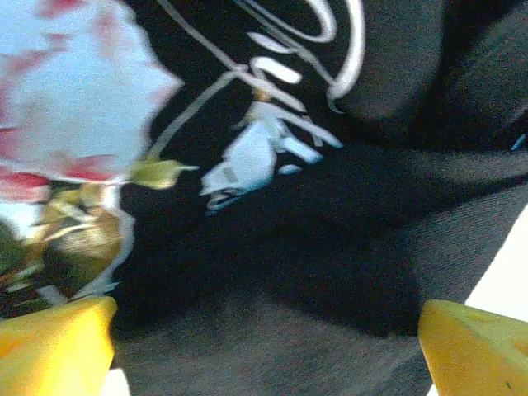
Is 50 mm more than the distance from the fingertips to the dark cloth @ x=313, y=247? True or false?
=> true
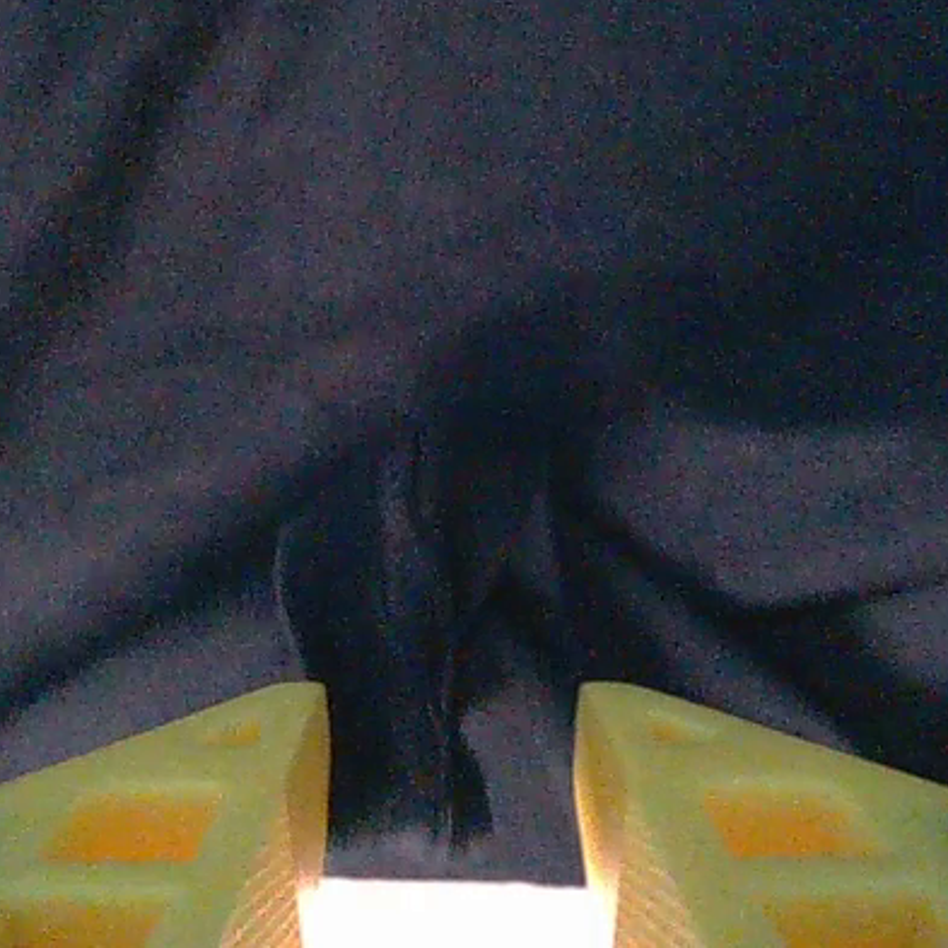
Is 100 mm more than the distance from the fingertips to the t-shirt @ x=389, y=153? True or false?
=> true
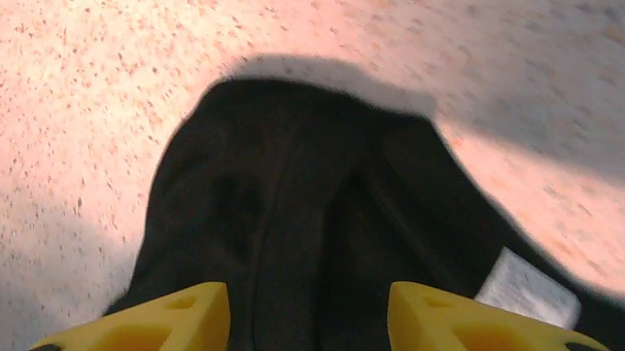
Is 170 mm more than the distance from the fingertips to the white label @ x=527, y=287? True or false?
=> true
